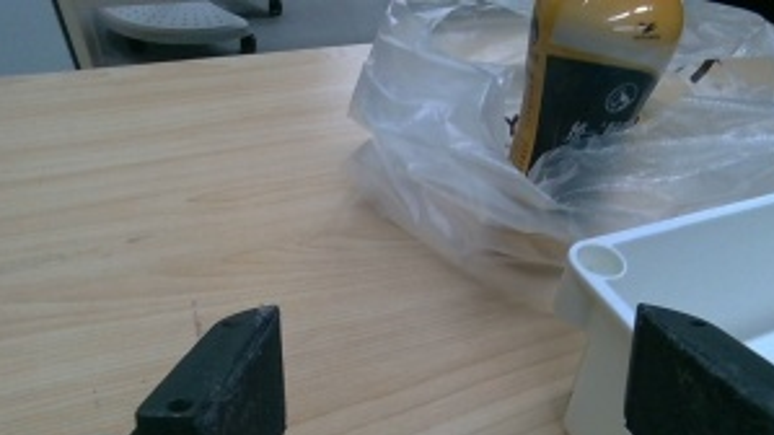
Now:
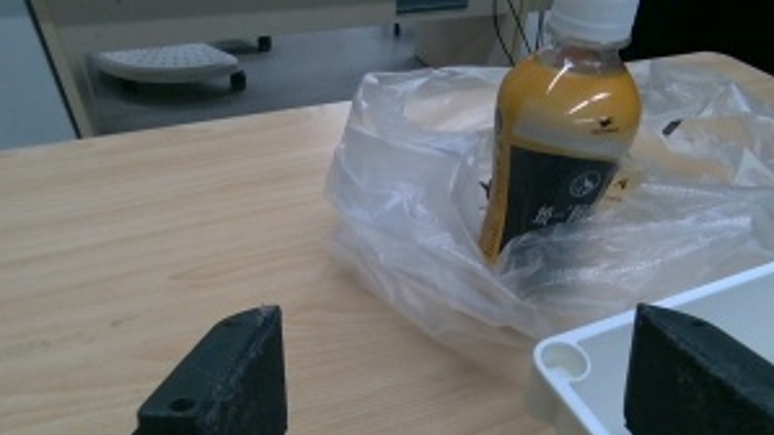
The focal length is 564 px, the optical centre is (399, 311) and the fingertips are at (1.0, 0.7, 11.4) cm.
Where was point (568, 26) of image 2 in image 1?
out of view
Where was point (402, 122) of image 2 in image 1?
[430, 46]
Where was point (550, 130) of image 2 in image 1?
[589, 37]
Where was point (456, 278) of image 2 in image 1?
[488, 186]
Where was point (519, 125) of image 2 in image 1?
[556, 34]
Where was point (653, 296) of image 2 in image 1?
[691, 208]
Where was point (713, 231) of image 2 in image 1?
[753, 146]
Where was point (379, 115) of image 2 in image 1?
[408, 33]
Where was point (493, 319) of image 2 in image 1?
[525, 226]
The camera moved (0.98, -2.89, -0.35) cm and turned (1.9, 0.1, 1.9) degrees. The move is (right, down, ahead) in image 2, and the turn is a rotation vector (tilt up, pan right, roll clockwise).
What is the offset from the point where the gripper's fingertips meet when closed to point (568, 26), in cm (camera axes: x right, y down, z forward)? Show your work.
In image 1: out of view, so can't triangulate
Depth ≈ 20.4 cm
Right of the camera = (x - centre x) × depth / focal length = (568 - 399) × 20.4 / 564 = 6.1 cm
Down from the camera = (y - centre y) × depth / focal length = (26 - 311) × 20.4 / 564 = -10.3 cm
From the fingertips = (right, down, depth) - fingertips = (6.1, -10.3, 20.4) - (1.0, 0.7, 11.4) = (5.1, -11.0, 9.0) cm
Is that point where the fingertips would close? no
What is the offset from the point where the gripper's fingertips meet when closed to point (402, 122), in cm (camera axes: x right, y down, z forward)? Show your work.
In image 1: (430, 46)
Lens distortion: small
Corrected for the turn = (430, 46) rotated by (-1.9, -0.1, -1.9) degrees = (420, 68)
Disparity in y = 68 - 122 = -54 px
Pixels from centre = 68 - 311 = -243 px
Depth = (focal length × move down - pixels from centre × move ahead) / disparity = (564 × (-2.89) - (-243) × (-0.35)) / (-54) = (-1629.96 - 85.05) / (-54) = -1715.01 / (-54) = 31.8 cm
Right of the camera = (x - centre x) × depth / focal length = (402 - 399) × 31.8 / 564 = 0.2 cm
Down from the camera = (y - centre y) × depth / focal length = (122 - 311) × 31.8 / 564 = -10.7 cm
From the fingertips = (right, down, depth) - fingertips = (0.2, -10.7, 31.8) - (1.0, 0.7, 11.4) = (-0.8, -11.4, 20.4) cm
Is that point where the fingertips would close? no
